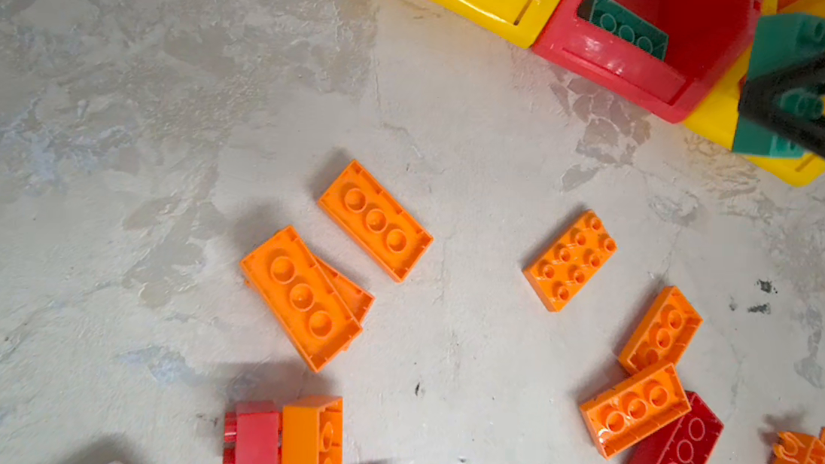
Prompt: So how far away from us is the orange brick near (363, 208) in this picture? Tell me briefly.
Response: In this image, the depth of the orange brick near (363, 208) is roughly 28.6 centimetres.

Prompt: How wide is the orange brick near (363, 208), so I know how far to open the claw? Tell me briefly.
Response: From the image, the width of the orange brick near (363, 208) is estimated at 3.1 centimetres.

